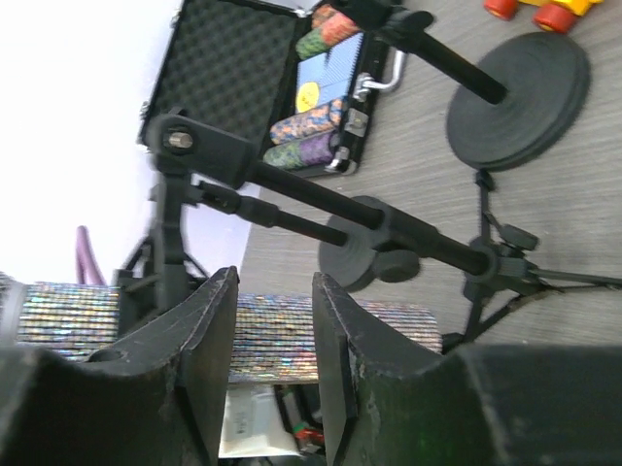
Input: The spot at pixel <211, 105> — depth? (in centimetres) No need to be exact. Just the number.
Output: 68
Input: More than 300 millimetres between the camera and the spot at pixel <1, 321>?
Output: No
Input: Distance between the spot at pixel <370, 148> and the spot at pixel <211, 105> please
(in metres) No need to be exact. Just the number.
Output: 0.31
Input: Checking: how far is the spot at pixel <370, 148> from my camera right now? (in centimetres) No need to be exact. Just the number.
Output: 50
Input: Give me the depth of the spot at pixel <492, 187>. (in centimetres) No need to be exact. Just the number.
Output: 35
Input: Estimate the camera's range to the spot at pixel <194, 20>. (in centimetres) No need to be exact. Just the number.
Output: 69
